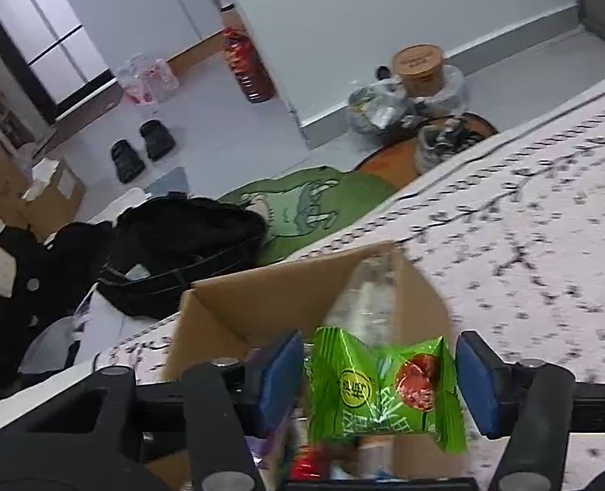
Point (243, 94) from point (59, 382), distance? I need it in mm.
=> The direct distance between point (243, 94) and point (59, 382) works out to 1522 millimetres.
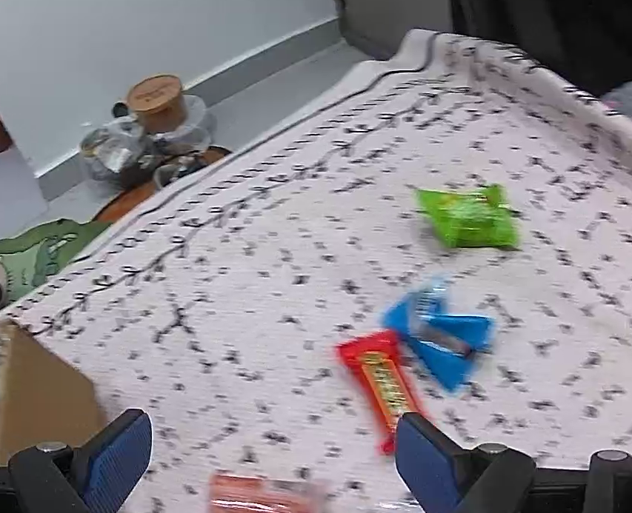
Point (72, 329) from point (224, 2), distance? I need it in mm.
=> The direct distance between point (72, 329) and point (224, 2) works out to 1129 millimetres.
